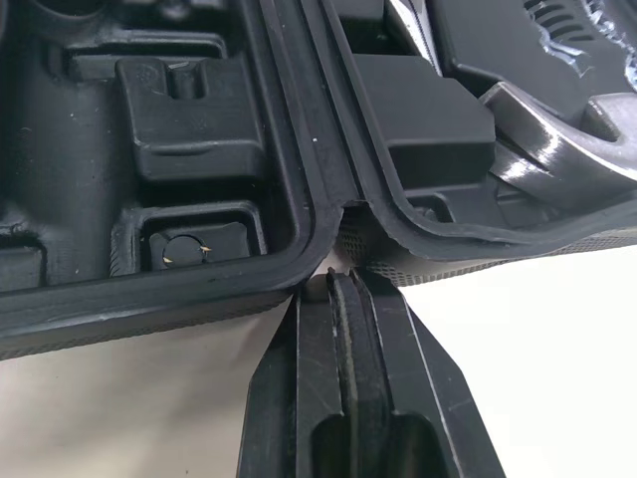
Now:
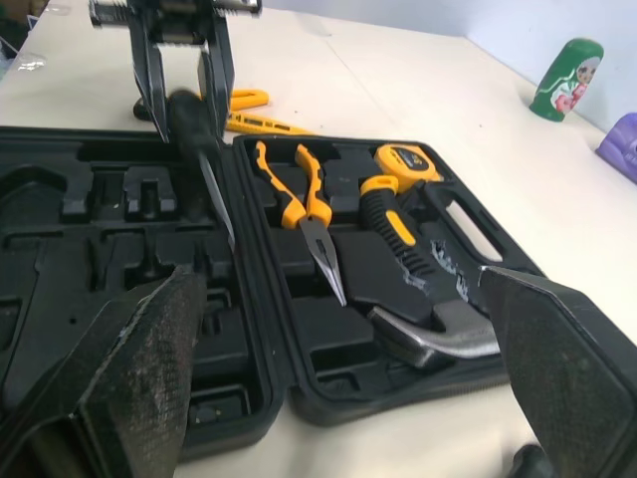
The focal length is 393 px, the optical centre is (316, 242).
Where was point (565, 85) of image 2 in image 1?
out of view
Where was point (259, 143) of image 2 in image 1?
out of view
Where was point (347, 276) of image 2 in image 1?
[445, 27]
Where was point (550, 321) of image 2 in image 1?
on the gripper
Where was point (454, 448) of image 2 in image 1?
[601, 328]
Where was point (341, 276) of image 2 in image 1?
[433, 27]
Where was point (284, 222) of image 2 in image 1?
out of view
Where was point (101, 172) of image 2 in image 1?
out of view
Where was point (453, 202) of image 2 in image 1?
out of view
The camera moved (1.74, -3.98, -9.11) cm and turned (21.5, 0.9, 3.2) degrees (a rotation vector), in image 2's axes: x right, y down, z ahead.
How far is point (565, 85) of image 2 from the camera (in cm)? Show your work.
Same point in image 1: out of view, so can't triangulate
Estimated depth ≈ 56.1 cm
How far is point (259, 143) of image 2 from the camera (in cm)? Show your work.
Same point in image 1: out of view, so can't triangulate
Estimated depth ≈ 30.6 cm
